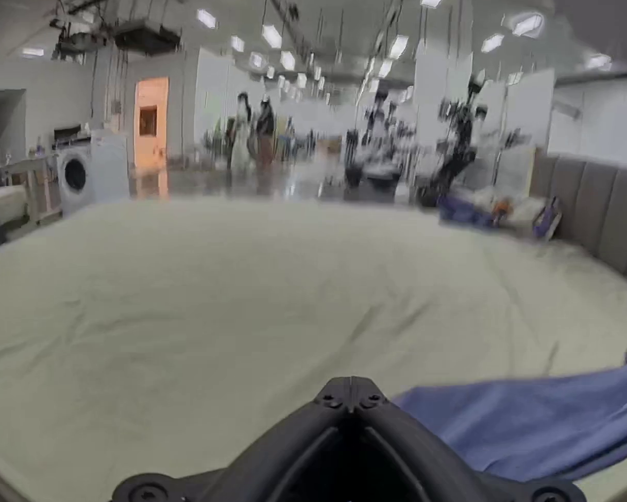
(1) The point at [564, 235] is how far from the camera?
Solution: 0.848 m
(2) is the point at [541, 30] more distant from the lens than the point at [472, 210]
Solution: yes
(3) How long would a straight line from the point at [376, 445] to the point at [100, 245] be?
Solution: 0.851 m
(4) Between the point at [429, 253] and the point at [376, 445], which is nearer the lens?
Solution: the point at [376, 445]
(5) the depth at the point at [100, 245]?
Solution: 0.670 m
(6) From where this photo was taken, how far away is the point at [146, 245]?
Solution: 0.686 m
